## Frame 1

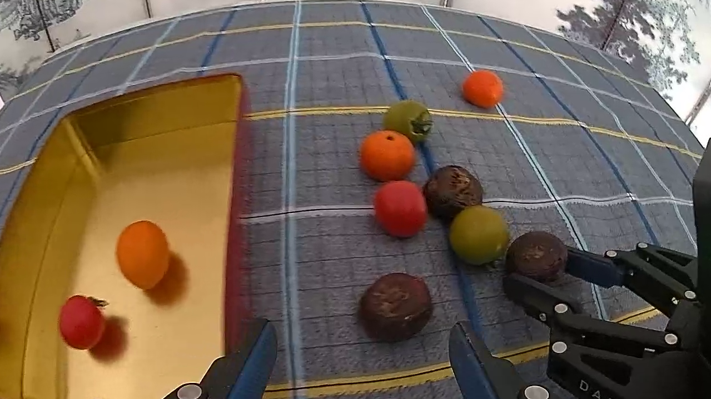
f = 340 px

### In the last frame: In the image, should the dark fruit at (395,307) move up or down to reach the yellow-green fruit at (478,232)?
up

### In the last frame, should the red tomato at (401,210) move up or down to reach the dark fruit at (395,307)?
down

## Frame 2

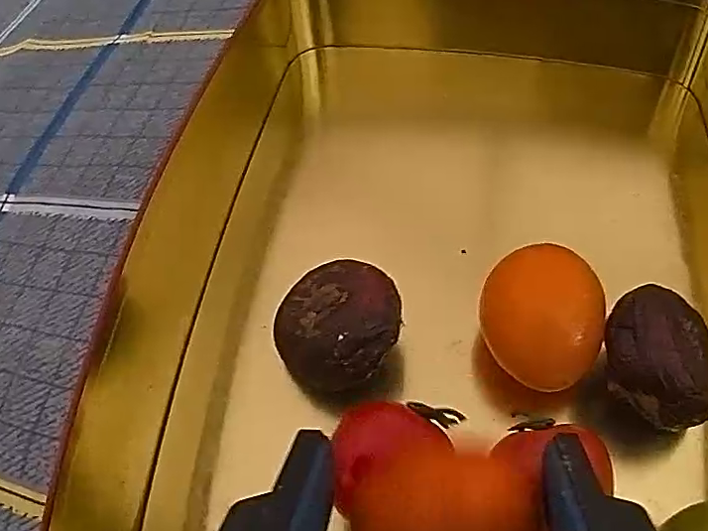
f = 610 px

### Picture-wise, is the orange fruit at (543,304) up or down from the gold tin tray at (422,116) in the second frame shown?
down

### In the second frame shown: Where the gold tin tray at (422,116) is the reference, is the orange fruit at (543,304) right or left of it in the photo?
right

